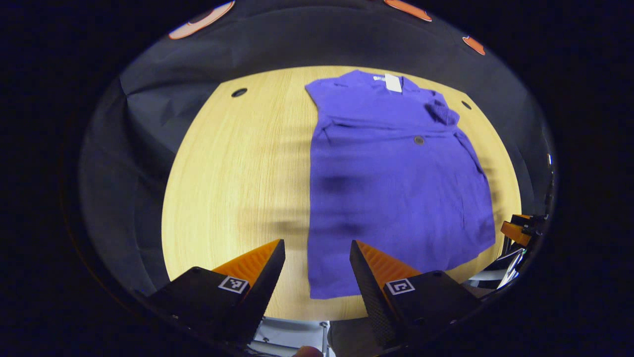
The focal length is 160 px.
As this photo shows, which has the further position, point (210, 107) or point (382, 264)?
point (210, 107)

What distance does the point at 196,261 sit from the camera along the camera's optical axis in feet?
0.734

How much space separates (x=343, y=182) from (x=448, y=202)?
212 millimetres

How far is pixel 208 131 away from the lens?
1.126 feet

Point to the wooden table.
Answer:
[233,178]

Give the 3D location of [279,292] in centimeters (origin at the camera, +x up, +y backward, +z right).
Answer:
(-21.0, -20.2, -6.4)

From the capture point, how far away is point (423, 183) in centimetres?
24.1

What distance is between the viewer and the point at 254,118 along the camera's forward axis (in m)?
0.339

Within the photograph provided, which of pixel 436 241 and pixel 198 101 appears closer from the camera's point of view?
pixel 436 241

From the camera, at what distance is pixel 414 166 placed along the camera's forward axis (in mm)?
255

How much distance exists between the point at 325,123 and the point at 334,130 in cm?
2.7

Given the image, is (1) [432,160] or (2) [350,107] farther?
(2) [350,107]

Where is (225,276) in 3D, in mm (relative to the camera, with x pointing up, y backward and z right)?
(-63, -66, -54)

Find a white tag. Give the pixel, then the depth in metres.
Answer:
(393, 82), 0.370 metres

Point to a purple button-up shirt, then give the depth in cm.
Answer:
(396, 178), 25.0 cm

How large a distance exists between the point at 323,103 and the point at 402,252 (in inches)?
14.73

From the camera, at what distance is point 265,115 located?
33.8 cm

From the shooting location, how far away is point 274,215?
25.2cm

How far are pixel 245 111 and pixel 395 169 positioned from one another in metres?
0.391

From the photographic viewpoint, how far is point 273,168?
11.13 inches
